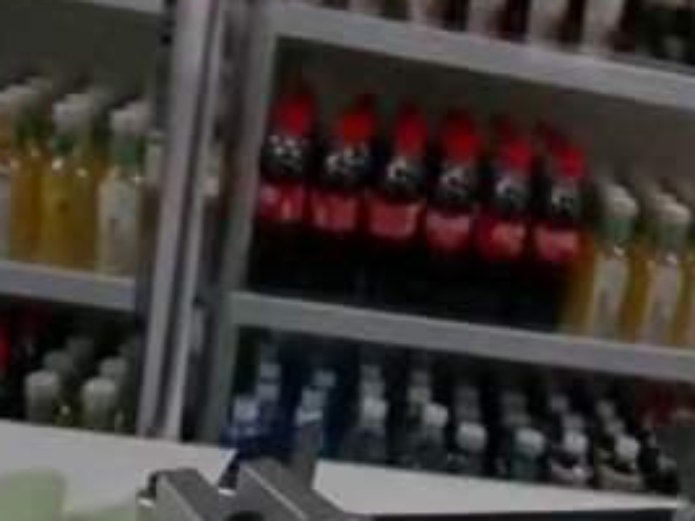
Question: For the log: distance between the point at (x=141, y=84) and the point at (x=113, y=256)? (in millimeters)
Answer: Looks like 369 mm.

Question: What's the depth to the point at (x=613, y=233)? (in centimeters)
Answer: Close to 109.0 cm.

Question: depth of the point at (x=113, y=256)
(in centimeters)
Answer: It's roughly 111.2 cm from the lens.

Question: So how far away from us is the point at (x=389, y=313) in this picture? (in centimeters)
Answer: About 110.2 cm from the camera.

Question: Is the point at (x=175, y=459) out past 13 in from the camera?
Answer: yes

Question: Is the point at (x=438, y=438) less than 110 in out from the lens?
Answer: yes

